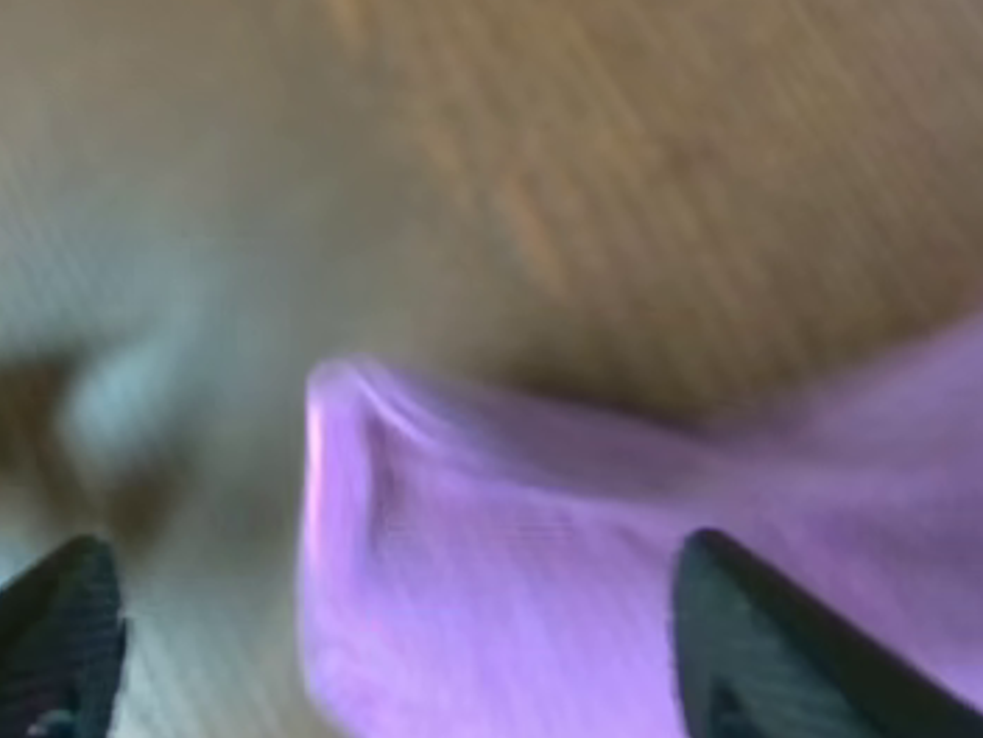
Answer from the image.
lateral correction for the soft orchid-purple microfibre cloth at pixel (981, 487): right
the soft orchid-purple microfibre cloth at pixel (981, 487) depth estimate: 29.3 cm
